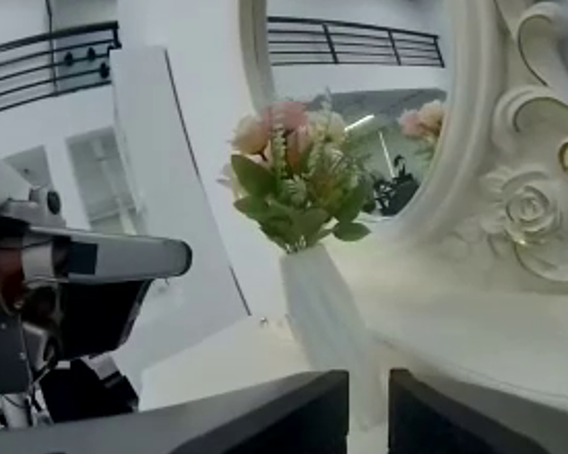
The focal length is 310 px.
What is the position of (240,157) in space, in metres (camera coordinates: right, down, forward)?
(-0.038, -0.059, 0.272)

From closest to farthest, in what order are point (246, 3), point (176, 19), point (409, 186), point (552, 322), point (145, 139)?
1. point (552, 322)
2. point (409, 186)
3. point (246, 3)
4. point (176, 19)
5. point (145, 139)

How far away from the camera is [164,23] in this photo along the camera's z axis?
49.31 inches

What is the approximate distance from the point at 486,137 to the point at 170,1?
136.2 centimetres

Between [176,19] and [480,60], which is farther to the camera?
[176,19]

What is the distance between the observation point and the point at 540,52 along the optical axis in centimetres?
17.8

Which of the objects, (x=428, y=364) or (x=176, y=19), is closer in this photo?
(x=428, y=364)

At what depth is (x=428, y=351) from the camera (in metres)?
0.251

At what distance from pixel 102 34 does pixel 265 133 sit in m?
3.855

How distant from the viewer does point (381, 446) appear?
0.271 meters

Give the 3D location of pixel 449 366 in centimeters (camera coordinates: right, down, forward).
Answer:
(13.1, 11.9, 22.2)

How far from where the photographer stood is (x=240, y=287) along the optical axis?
140.6 cm

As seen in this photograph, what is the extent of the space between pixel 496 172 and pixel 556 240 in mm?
88

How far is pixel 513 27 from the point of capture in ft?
0.607

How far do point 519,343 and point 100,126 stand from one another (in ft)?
11.498

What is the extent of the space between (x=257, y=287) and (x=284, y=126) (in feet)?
3.190

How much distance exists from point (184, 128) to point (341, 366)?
4.261 feet

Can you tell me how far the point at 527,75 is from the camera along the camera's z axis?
193 millimetres

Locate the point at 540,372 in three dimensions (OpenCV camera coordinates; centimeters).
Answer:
(17.2, 10.7, 16.0)

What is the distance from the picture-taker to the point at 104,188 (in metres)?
3.551

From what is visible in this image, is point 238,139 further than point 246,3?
No

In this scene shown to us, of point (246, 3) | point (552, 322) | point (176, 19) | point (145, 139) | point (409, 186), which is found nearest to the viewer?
point (552, 322)

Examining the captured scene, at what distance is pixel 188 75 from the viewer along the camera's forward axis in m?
1.104
